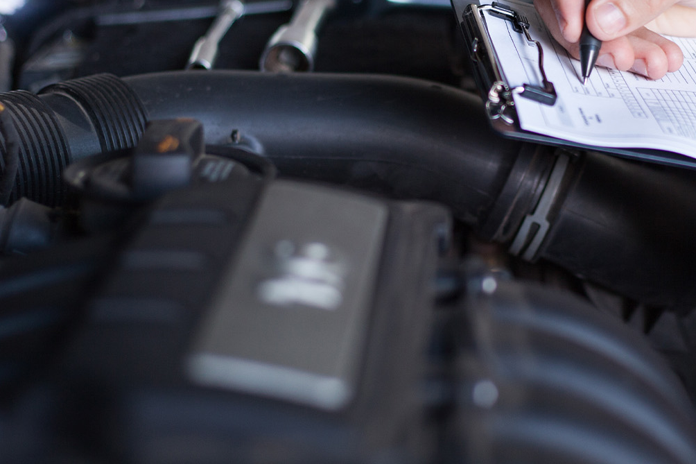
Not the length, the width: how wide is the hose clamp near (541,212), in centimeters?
Probably around 1.1 centimeters.
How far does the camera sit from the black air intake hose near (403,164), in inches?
About 23.8 inches.
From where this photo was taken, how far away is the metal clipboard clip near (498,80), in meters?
Around 0.580 meters.
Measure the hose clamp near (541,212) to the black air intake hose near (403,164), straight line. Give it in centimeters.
Roughly 7.5 centimeters.
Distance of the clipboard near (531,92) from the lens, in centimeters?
The depth is 57.1 centimeters.
